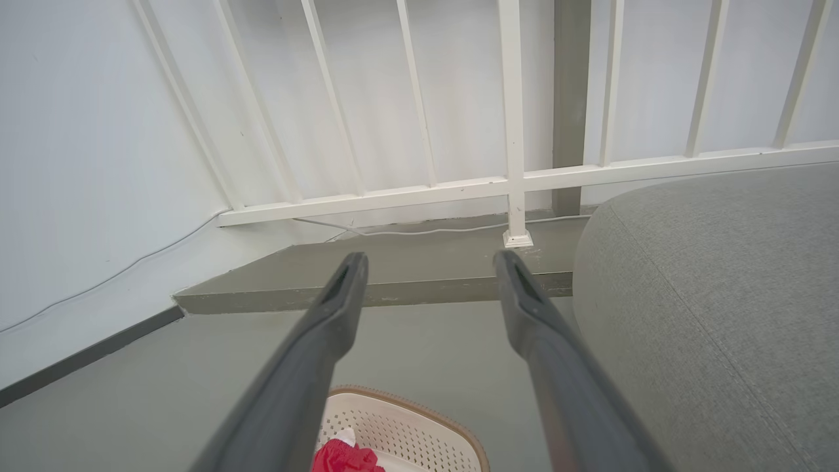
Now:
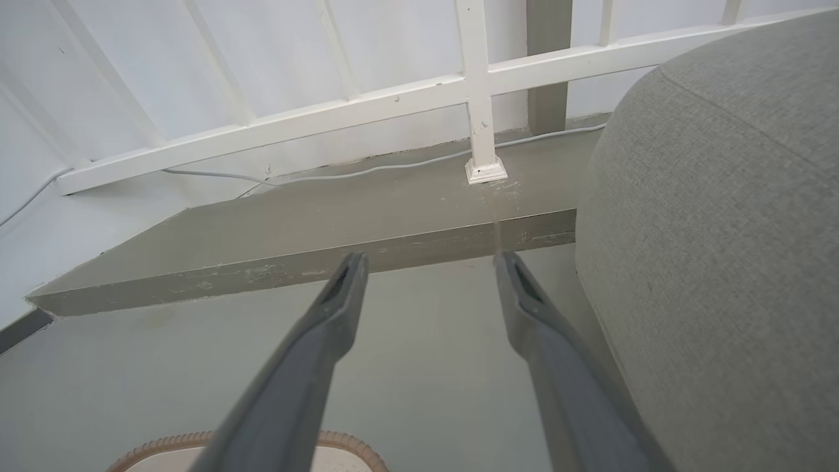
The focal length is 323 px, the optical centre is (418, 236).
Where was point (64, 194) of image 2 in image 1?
[219, 226]
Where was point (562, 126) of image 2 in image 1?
[577, 210]
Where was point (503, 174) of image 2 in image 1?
[530, 243]
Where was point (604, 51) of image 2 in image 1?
[601, 170]
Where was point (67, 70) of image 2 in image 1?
[243, 146]
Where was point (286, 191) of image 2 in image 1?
[368, 240]
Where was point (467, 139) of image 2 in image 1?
[504, 214]
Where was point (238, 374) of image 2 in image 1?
[338, 361]
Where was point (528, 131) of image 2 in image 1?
[552, 211]
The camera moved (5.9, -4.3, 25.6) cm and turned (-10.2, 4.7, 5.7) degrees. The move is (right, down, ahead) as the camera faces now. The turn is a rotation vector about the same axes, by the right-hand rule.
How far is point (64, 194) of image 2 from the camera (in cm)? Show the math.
In image 1: (219, 226)
Lens distortion: too large to triangulate
Depth by eye ≈ 63.6 cm
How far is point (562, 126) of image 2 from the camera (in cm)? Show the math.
In image 1: (577, 210)
Lens distortion: small
Without the rotation = (577, 210) rotated by (10.2, -4.7, -5.7) degrees = (544, 138)
Shift in x = 544 - 562 = -18 px
Pixels from centre = 544 - 418 = 126 px
Depth = (focal length * move right - pixels from centre * move ahead) / shift = (323 * 5.9 - 126 * 25.6) / (-18) = (1905.7 - 3225.6) / (-18) = -1319.9 / (-18) = 73.3 cm
